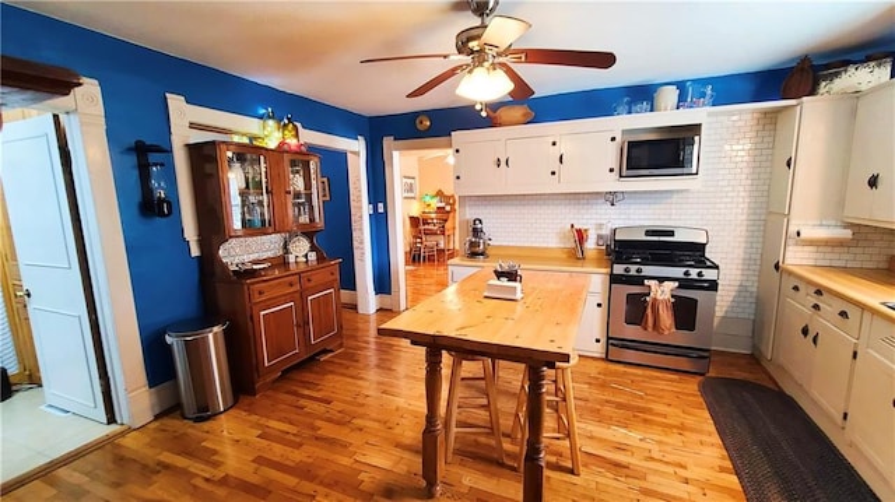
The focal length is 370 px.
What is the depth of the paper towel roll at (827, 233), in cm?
267.0
